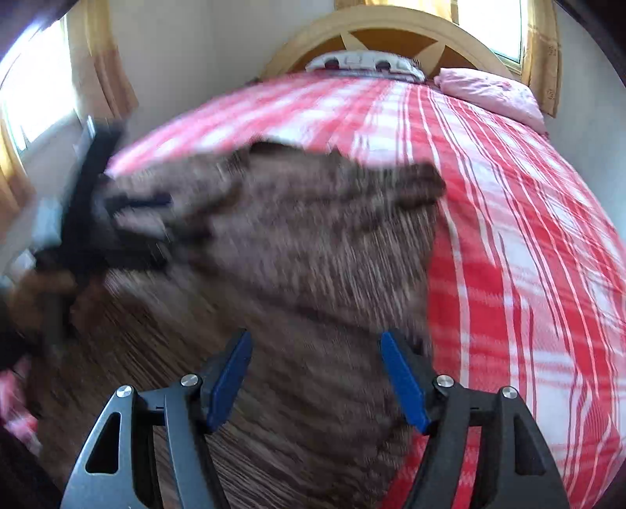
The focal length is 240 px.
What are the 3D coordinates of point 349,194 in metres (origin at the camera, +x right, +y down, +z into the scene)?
(0.032, -0.069, 0.212)

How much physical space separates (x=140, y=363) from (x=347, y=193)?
0.223m

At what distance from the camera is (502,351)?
11.1cm

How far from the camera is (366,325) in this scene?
5.01 inches

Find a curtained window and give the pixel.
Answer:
(23, 125)

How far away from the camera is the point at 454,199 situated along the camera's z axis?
220 millimetres

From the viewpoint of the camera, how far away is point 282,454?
0.089 metres

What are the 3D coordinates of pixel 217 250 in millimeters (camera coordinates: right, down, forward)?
(-80, -15, 186)

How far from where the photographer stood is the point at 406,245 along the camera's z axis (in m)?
0.164

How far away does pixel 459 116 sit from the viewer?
47.9 cm

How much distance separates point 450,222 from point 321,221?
118 mm

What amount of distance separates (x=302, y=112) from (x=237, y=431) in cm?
56.3

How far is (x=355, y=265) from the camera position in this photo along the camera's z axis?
6.27 inches

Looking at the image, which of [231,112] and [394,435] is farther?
[231,112]

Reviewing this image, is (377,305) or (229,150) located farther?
(229,150)

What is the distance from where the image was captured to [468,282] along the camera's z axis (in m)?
0.149

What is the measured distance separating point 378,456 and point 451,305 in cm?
10.3
